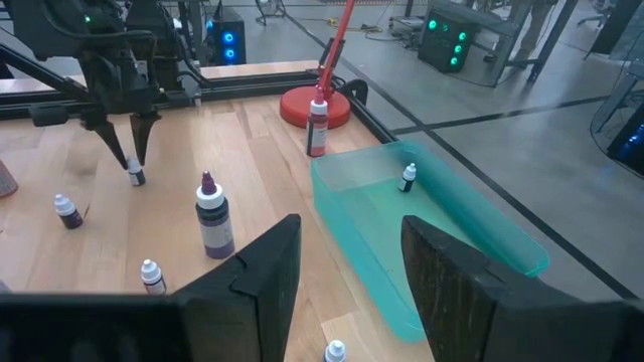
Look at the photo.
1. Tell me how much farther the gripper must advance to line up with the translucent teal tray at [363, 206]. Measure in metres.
Roughly 0.344 metres.
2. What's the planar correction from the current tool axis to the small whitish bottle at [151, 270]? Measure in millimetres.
The in-plane displacement from the gripper axis to the small whitish bottle at [151, 270] amounts to 182 millimetres left and 147 millimetres down.
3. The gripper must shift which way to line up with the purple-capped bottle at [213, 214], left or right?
The answer is left.
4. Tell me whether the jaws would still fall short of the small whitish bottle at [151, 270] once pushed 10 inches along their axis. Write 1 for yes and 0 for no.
0
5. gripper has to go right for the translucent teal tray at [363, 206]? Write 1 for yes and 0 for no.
1
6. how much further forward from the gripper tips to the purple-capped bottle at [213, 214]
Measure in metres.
Looks like 0.218 metres.
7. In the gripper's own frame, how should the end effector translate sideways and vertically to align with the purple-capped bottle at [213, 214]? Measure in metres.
The in-plane displacement from the gripper axis to the purple-capped bottle at [213, 214] amounts to 0.125 metres left and 0.102 metres down.
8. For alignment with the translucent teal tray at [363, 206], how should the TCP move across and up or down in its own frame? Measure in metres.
The gripper should go 0.052 metres right and 0.151 metres down.
